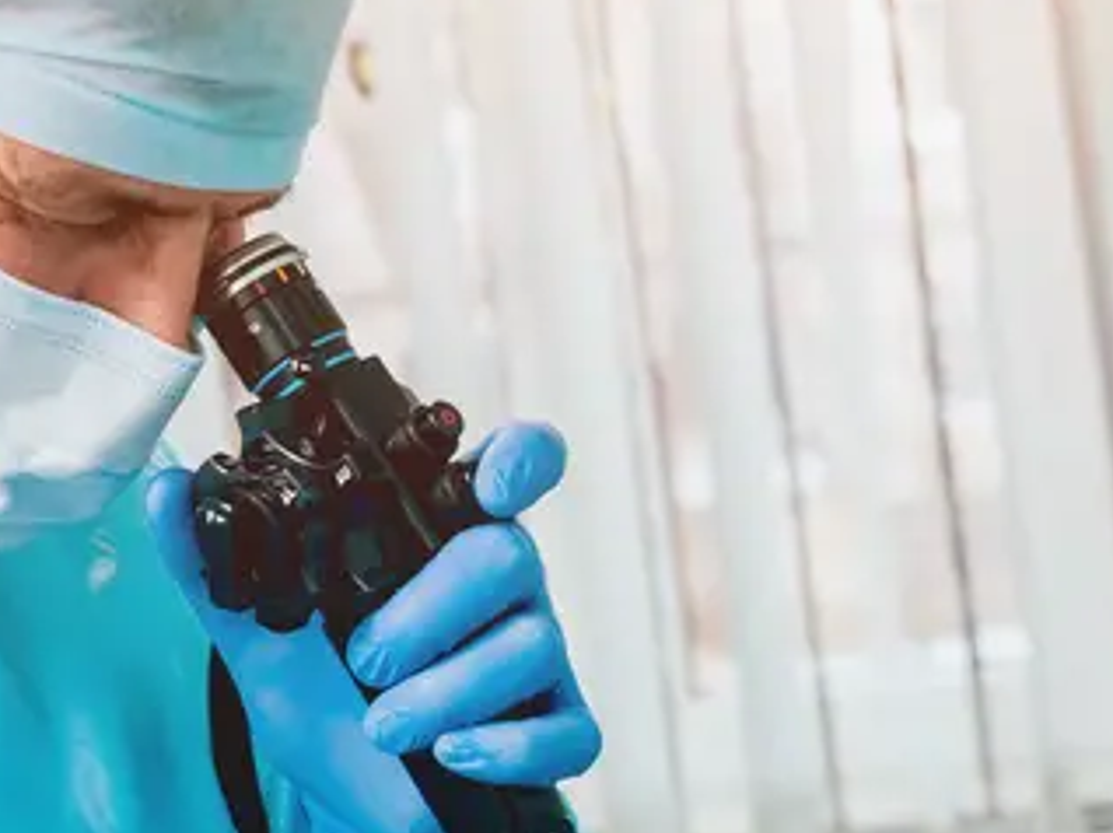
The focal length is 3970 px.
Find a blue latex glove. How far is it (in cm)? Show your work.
Position in the image: (414, 673)
Edge pixels: (309, 810), (565, 449)
Apparent size = √((565 - 309)² + (810 - 449)²) = 443 px
Actual size ≈ 13.2 cm
Distance = focal length · actual size / apparent size = 3970 · 13.2 / 443 = 118.3 cm
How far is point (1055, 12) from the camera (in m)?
1.651
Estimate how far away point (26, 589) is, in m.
1.211
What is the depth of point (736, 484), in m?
1.737
